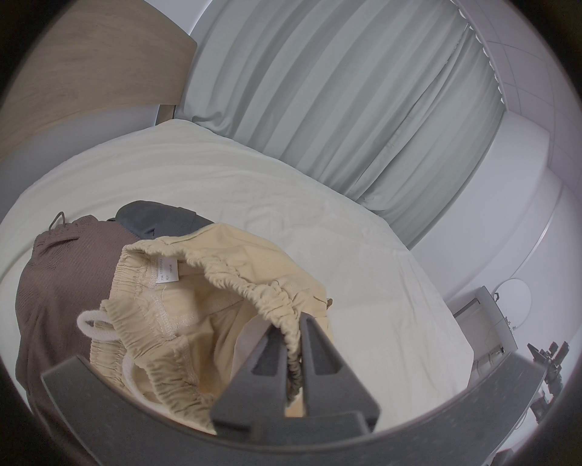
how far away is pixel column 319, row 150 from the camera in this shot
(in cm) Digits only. 101.9
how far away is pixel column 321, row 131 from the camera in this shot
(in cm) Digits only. 91.8
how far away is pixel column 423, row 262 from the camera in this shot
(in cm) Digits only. 161.7
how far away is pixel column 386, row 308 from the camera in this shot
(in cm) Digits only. 37.1
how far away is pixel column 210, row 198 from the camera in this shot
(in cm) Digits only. 34.0
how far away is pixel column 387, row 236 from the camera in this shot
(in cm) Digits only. 101.5
